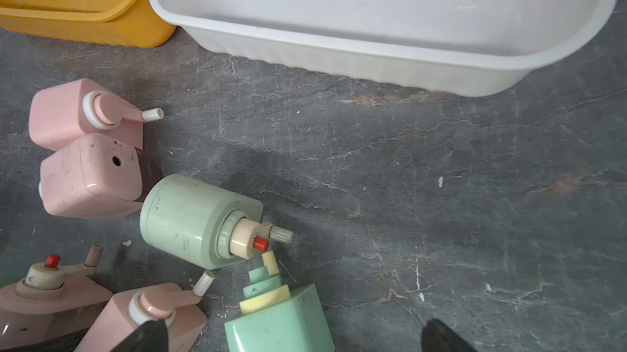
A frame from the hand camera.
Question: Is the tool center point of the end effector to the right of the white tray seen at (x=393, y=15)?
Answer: Nope

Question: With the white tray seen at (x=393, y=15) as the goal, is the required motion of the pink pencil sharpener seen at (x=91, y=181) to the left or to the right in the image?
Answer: Right

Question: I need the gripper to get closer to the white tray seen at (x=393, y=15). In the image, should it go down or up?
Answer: Up

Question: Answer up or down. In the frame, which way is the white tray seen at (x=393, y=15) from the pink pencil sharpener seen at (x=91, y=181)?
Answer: Up

